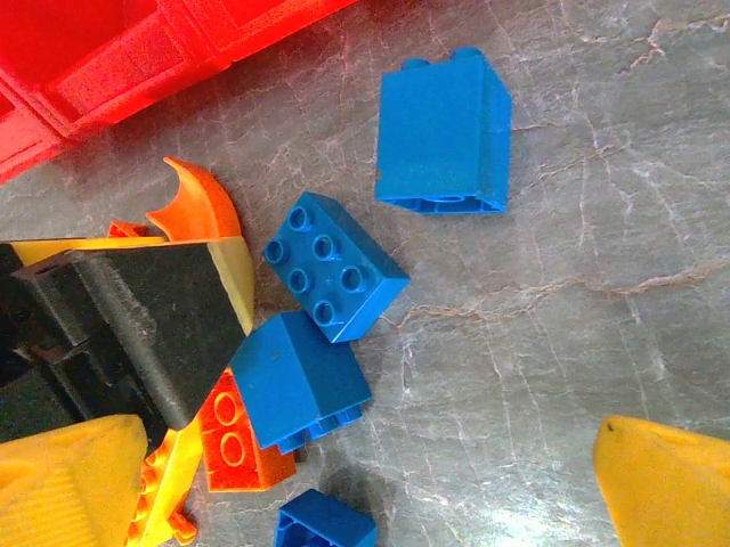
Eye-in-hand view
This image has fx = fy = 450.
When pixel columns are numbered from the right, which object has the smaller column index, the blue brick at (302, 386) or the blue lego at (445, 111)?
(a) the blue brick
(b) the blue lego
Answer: b
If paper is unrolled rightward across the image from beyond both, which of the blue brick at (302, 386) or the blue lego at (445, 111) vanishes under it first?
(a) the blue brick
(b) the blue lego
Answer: a
